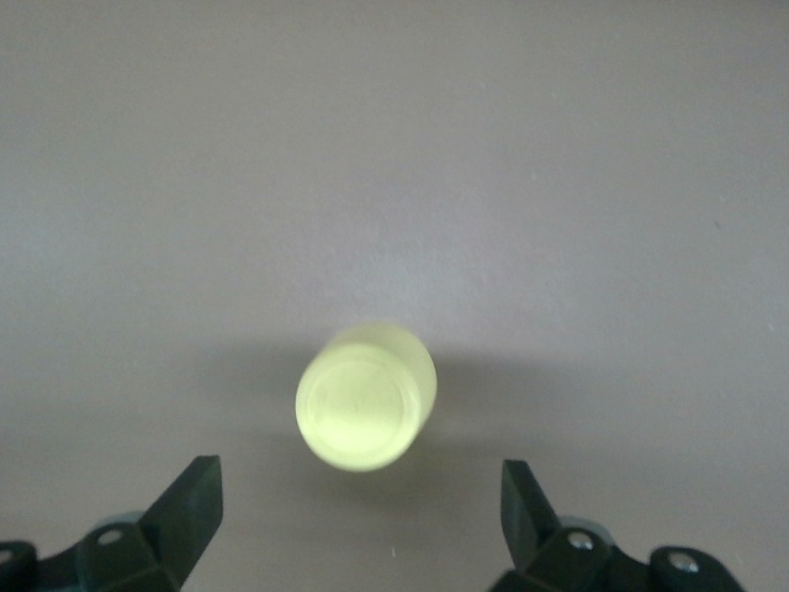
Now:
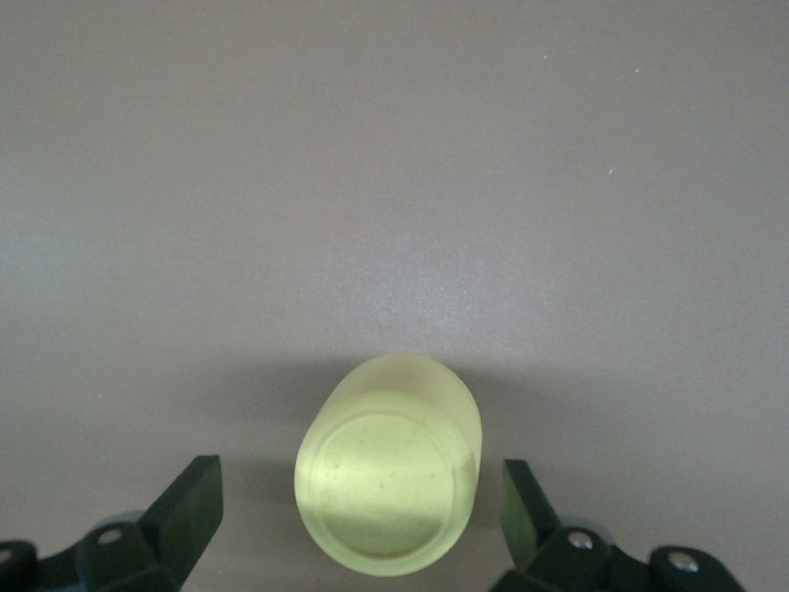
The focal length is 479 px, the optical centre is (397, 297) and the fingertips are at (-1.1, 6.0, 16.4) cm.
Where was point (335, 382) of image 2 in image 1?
[322, 348]
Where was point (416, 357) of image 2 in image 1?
[385, 322]
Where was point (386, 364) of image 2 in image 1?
[361, 330]
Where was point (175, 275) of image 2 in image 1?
[181, 266]
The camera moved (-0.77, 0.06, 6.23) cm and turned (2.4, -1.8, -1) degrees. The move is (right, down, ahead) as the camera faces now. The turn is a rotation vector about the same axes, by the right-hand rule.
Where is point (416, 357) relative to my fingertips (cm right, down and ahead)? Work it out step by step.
In image 1: (385, 322)
Lens distortion: small
Corrected for the turn = (385, 322) rotated by (-2.4, 1.8, 1) degrees = (399, 342)
Shift in x = 399 - 416 = -17 px
Pixels from centre = 399 - 397 = 2 px
Depth = (focal length * move right - pixels from centre * move ahead) / shift = (479 * (-0.77) - 2 * 6.23) / (-17) = (-368.83 - 12.46) / (-17) = -381.29 / (-17) = 22.4 cm
Right of the camera = (x - centre x) * depth / focal length = (416 - 397) * 22.4 / 479 = 0.9 cm
Down from the camera = (y - centre y) * depth / focal length = (357 - 297) * 22.4 / 479 = 2.8 cm
From the fingertips = (right, down, depth) - fingertips = (0.9, 2.8, 22.4) - (-1.1, 6.0, 16.4) = (2.0, -3.2, 6.0) cm
Between the fingers? no
